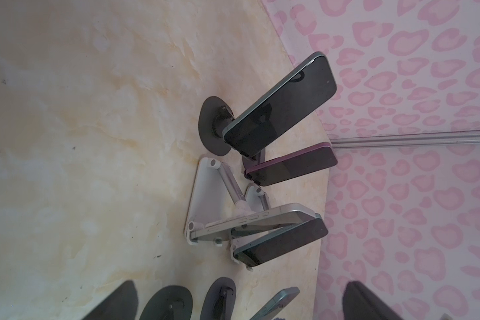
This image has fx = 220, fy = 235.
- the white folding stand @ (x=202, y=196) left/right of gripper: left
- measured depth of the white folding stand @ (x=202, y=196) (cm): 32
